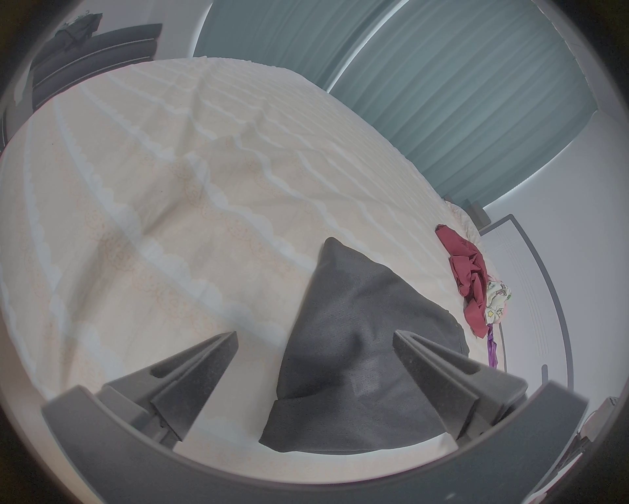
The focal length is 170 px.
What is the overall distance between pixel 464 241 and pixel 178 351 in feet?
2.833

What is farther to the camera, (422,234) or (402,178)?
(402,178)

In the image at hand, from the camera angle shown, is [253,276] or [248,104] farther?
[248,104]

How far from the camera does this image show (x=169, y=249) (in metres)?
0.101

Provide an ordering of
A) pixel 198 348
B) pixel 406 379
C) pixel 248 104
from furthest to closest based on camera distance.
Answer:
pixel 248 104
pixel 406 379
pixel 198 348

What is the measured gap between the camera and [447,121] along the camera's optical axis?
0.890 meters

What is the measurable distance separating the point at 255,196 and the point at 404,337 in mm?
174

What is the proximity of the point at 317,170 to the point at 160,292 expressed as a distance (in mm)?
256

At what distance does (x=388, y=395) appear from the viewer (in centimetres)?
11.6

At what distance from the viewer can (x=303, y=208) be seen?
196 millimetres

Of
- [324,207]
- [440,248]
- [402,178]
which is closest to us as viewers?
[324,207]

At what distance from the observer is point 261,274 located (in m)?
0.136

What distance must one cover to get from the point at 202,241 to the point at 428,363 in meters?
0.160

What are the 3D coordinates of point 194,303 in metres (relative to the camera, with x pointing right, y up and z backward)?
(-0.081, -0.035, -0.098)

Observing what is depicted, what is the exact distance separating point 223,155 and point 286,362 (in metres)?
0.202

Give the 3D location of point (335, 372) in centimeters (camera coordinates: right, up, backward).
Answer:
(1.5, -8.5, -10.4)

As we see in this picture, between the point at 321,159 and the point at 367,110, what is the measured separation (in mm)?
1304

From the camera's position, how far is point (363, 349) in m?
0.119

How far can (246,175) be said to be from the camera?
0.560ft

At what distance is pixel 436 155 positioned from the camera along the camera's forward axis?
44.33 inches

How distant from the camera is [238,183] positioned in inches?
6.30

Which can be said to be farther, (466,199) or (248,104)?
(466,199)

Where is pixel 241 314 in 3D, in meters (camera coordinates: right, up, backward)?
(-0.052, -0.045, -0.113)
